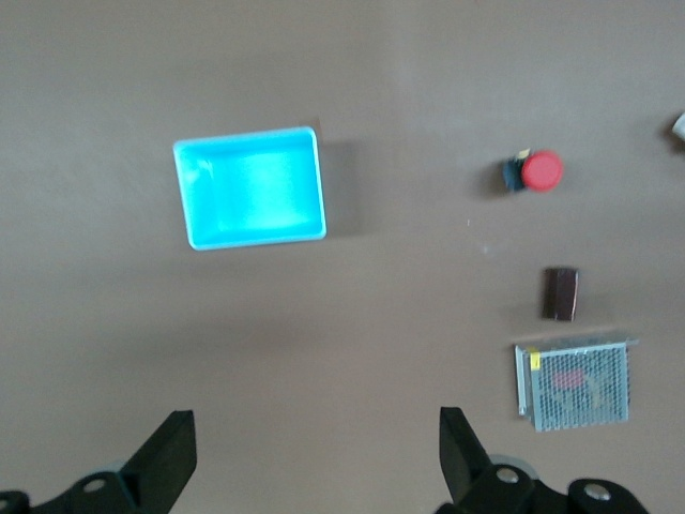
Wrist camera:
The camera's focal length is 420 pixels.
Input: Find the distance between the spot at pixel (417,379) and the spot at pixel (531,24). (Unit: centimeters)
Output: 42.9 centimeters
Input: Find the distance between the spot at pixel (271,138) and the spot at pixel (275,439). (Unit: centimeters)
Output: 38.3 centimeters
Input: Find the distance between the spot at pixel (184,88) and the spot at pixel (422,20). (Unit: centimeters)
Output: 27.6 centimeters
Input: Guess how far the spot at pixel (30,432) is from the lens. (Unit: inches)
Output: 22.0 inches
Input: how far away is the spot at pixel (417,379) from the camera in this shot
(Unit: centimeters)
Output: 52.5 centimeters
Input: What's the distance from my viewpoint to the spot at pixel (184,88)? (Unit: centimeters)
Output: 47.0 centimeters
